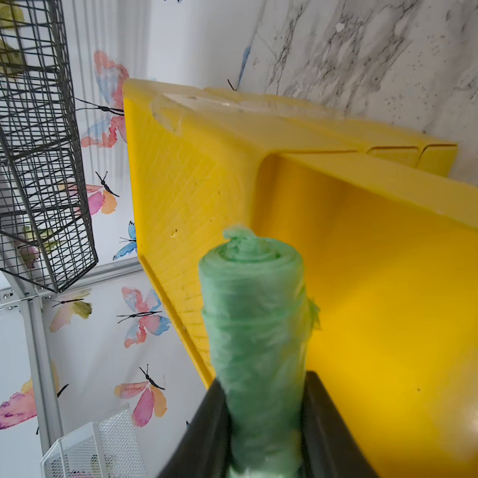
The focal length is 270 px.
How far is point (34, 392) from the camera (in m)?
0.505
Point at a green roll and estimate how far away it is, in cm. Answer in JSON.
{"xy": [254, 315], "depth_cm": 7.9}
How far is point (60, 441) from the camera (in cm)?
38.4
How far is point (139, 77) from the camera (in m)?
0.388
